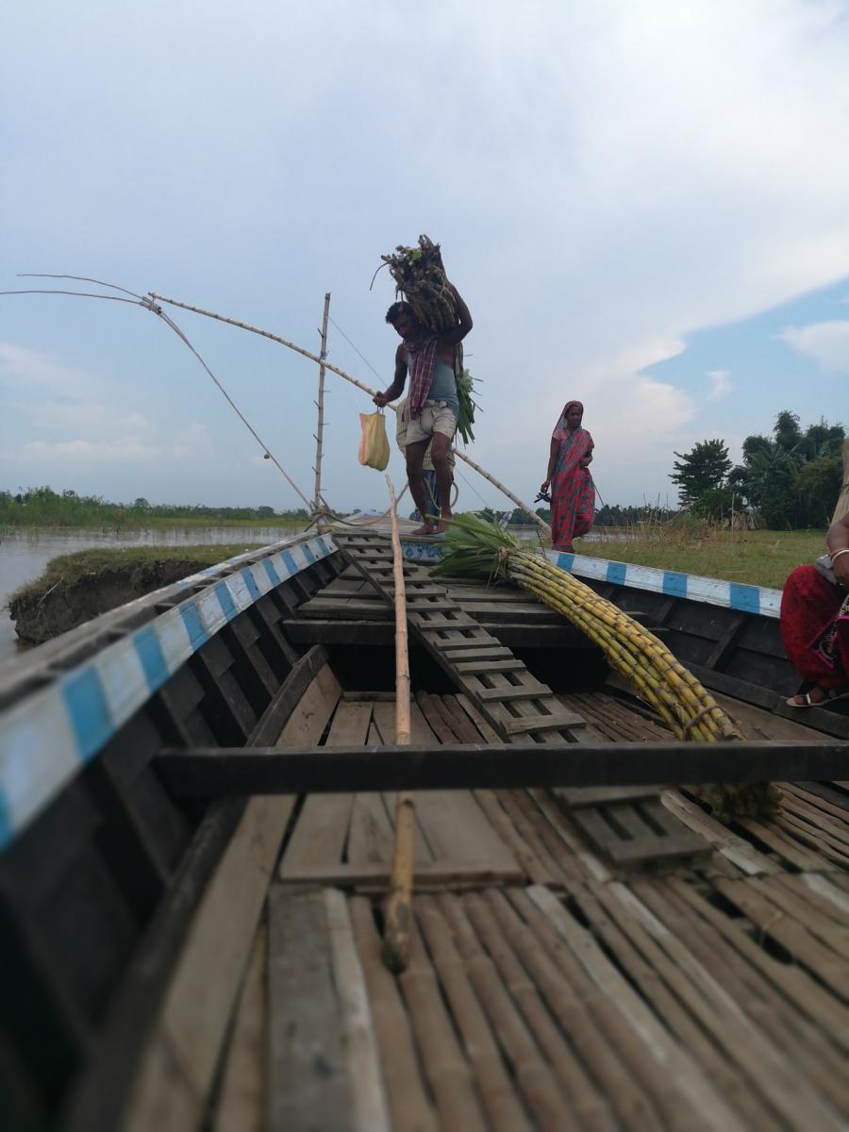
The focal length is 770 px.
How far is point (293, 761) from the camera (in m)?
1.88
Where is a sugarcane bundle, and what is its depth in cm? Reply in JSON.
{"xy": [613, 640], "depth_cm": 285.3}
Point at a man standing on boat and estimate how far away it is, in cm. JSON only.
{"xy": [426, 401], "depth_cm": 484.8}
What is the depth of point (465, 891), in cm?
190.6
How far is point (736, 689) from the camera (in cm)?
300.1
